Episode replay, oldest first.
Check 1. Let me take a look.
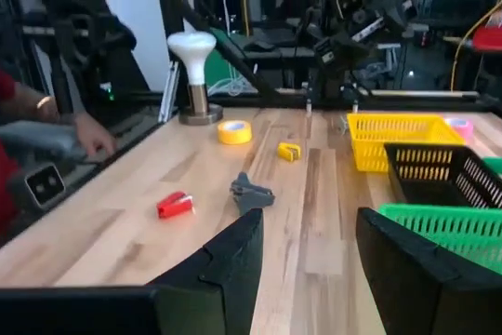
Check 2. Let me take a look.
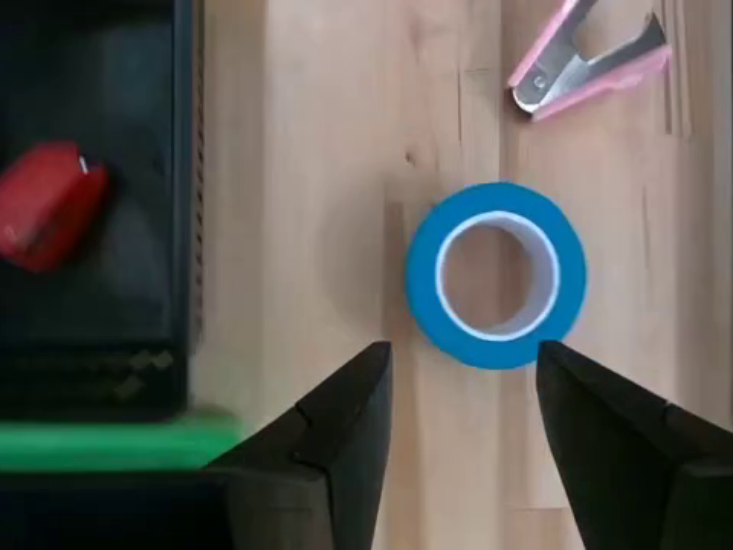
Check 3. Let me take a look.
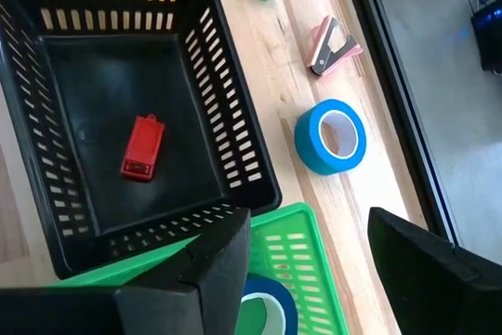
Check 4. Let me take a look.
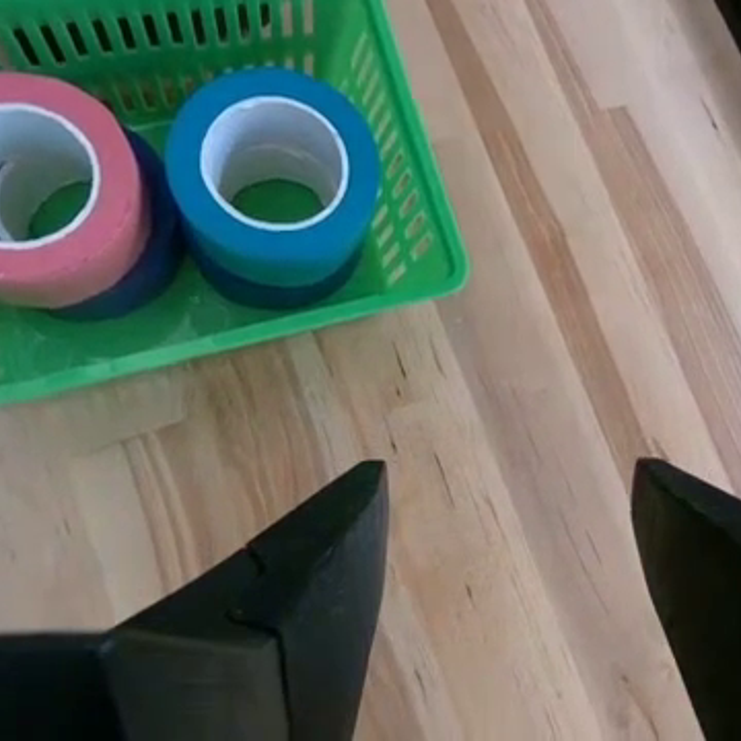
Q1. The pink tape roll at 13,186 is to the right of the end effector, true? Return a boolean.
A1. false

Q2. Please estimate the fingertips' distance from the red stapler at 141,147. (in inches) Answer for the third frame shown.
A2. 4.7 in

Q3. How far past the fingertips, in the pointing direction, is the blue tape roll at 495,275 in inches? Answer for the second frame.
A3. 3.1 in

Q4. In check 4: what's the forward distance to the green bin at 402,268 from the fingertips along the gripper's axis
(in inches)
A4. 5.0 in

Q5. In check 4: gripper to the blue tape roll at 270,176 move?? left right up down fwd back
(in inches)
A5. left by 3.0 in, then up by 1.5 in, then forward by 5.8 in

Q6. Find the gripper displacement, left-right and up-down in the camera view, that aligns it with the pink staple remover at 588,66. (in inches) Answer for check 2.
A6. right by 1.9 in, then up by 2.5 in

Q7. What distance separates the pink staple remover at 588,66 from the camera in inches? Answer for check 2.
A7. 6.9 in

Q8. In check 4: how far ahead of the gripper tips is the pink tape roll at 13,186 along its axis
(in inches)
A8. 4.4 in

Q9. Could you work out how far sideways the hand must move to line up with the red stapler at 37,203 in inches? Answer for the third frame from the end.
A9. left by 5.1 in

